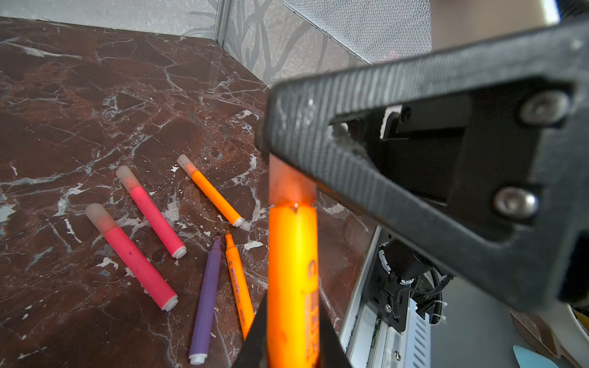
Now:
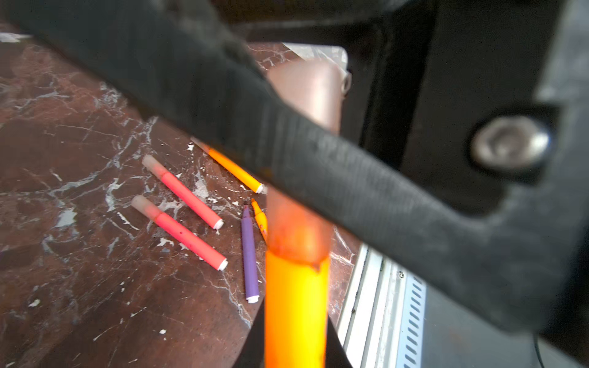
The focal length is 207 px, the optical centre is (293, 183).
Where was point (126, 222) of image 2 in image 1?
[70, 231]
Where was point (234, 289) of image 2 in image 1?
[177, 341]
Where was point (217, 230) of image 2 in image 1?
[177, 260]
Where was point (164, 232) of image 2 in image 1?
[112, 251]
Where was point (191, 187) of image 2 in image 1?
[162, 208]
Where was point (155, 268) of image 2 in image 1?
[82, 294]
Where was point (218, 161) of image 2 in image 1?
[199, 187]
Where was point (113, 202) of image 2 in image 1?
[65, 207]
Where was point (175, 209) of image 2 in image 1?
[135, 227]
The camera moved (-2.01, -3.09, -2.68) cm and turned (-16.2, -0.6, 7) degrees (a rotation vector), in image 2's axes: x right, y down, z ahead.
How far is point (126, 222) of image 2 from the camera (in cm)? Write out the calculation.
Same point in image 1: (70, 231)
Lens distortion: small
Without the rotation = (70, 231) rotated by (16.2, 0.6, -7) degrees = (87, 197)
Parallax in x = 87 − 126 = -39 px
Pixels from centre = 87 − 293 = -206 px
Depth = (focal length × move right − pixels from centre × move ahead) ÷ parallax = (207 × (-2.01) − (-206) × (-2.68)) ÷ (-39) = (-416.07 − 552.08) ÷ (-39) = -968.15 ÷ (-39) = 24.8 cm
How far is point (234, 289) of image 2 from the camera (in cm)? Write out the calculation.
Same point in image 1: (177, 341)
Lens distortion: small, but non-square pixels can throw off triangulation
Depth by eye ≈ 25.3 cm
